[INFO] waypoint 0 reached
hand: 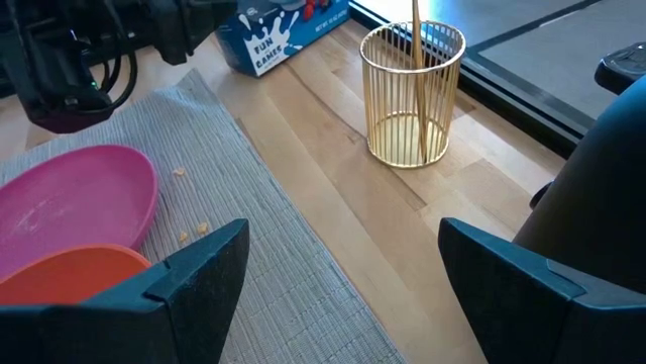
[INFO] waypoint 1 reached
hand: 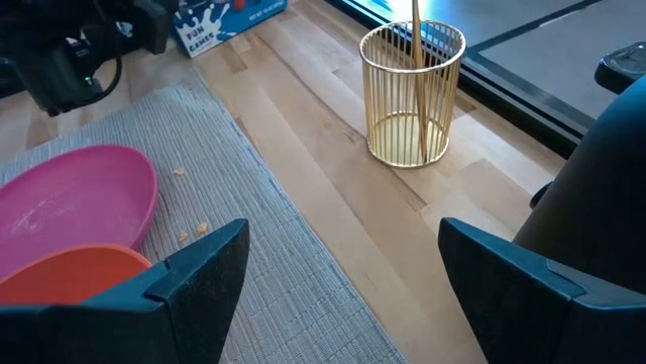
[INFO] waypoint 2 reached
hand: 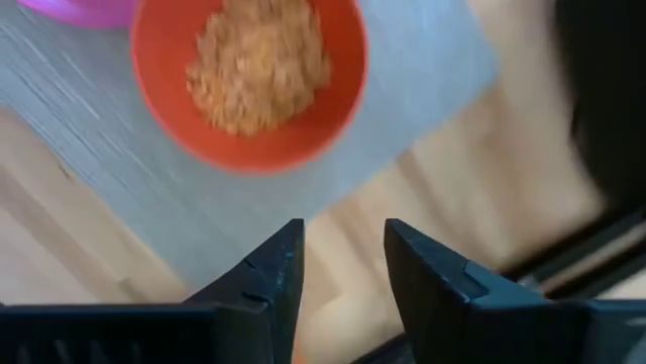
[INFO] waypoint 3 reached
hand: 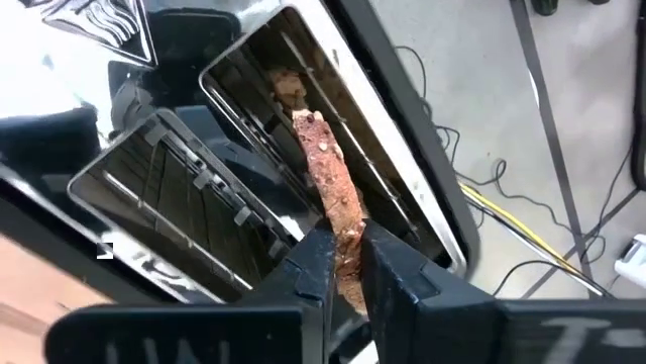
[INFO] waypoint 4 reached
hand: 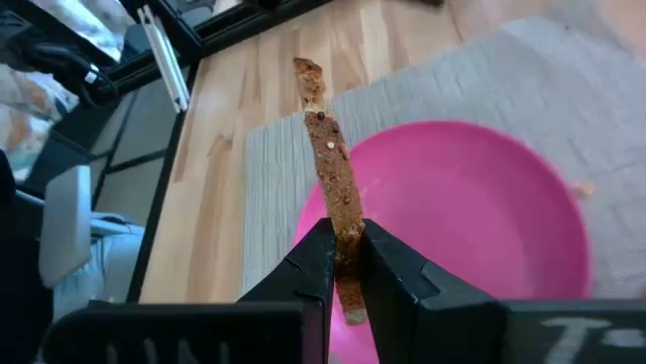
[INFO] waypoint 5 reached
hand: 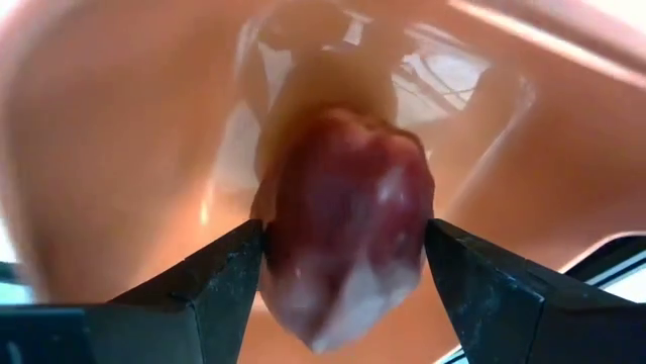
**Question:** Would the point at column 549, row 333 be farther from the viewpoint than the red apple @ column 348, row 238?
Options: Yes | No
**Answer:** No

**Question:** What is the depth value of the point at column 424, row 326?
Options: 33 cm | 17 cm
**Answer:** 17 cm

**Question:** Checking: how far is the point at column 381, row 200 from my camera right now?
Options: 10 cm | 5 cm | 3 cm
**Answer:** 10 cm

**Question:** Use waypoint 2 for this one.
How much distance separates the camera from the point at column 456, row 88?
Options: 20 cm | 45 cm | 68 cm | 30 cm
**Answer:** 30 cm

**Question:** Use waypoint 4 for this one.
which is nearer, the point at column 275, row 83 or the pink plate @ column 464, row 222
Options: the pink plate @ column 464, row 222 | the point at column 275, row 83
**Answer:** the pink plate @ column 464, row 222

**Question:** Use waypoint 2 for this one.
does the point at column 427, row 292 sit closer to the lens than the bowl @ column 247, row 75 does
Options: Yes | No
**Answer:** Yes

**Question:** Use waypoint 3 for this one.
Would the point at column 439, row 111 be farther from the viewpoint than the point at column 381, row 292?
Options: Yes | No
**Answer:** Yes

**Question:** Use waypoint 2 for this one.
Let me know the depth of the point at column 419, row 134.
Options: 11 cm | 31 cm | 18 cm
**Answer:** 31 cm

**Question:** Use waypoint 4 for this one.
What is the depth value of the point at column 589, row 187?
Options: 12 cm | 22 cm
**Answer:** 22 cm

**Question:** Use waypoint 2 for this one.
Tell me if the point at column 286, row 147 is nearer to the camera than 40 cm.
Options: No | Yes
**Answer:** Yes

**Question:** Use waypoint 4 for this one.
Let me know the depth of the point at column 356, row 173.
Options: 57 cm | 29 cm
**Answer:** 29 cm

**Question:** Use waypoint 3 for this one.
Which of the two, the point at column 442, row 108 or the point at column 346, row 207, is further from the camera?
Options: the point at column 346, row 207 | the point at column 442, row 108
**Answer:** the point at column 442, row 108

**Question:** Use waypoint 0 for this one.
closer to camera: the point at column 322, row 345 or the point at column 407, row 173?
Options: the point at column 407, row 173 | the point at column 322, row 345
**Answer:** the point at column 322, row 345

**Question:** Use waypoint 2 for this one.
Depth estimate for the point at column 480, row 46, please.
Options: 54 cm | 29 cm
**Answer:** 29 cm

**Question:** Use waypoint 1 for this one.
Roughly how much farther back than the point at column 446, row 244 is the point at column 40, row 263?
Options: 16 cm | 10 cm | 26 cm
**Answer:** 10 cm

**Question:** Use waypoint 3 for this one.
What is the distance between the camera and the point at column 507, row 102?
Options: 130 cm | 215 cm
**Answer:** 130 cm

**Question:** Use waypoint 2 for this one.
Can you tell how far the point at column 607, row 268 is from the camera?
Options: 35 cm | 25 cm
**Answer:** 35 cm

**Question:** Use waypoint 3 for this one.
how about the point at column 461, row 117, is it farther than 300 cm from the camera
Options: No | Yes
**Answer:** No

